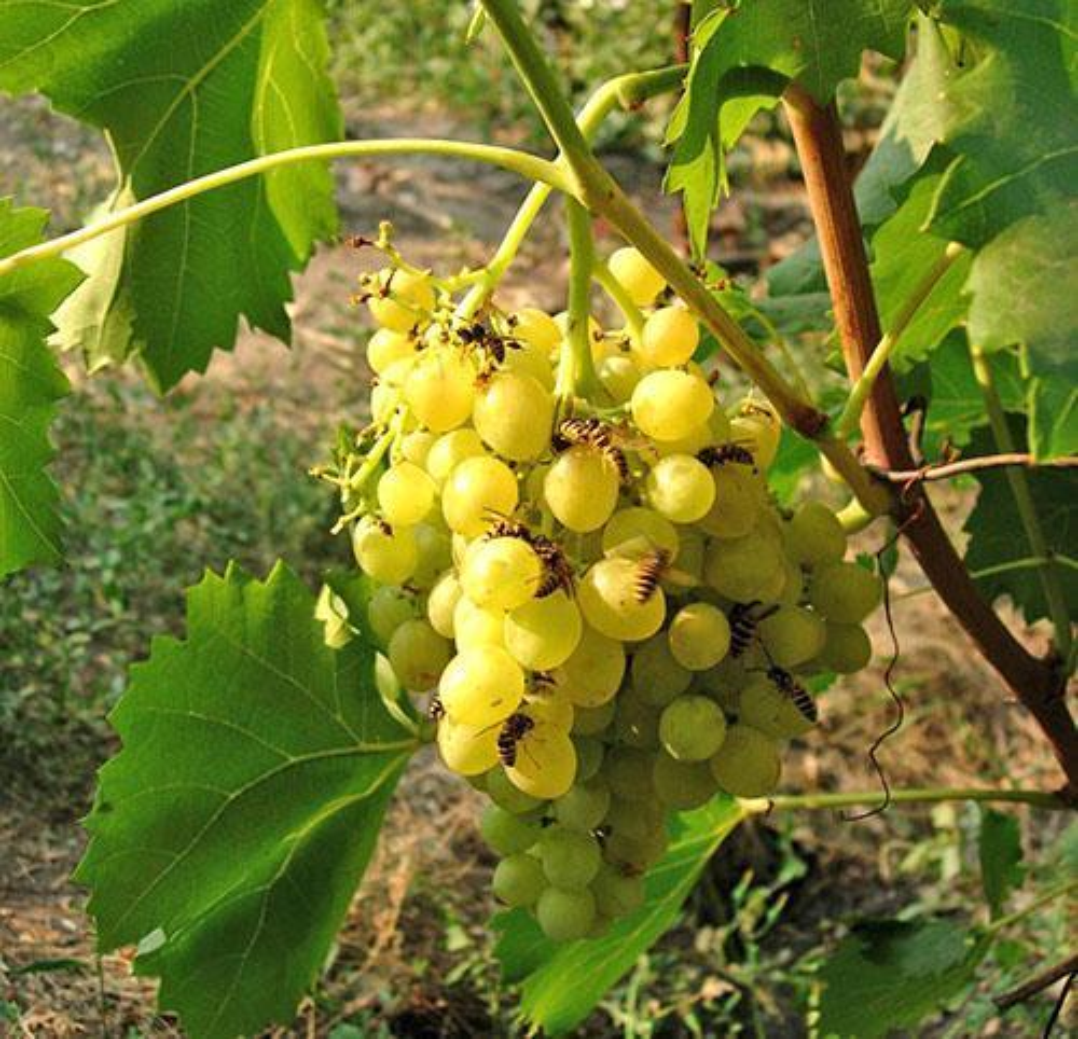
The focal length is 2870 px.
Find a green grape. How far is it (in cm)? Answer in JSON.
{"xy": [514, 414], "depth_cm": 53.1}
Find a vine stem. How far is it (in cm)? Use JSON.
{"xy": [1025, 503], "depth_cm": 65.1}
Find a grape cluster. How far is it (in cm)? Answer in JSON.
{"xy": [585, 578], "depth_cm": 53.9}
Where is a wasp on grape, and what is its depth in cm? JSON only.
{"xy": [596, 440], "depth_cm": 53.0}
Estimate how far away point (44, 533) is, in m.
0.592
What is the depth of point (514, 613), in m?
0.533
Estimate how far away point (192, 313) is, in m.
0.660
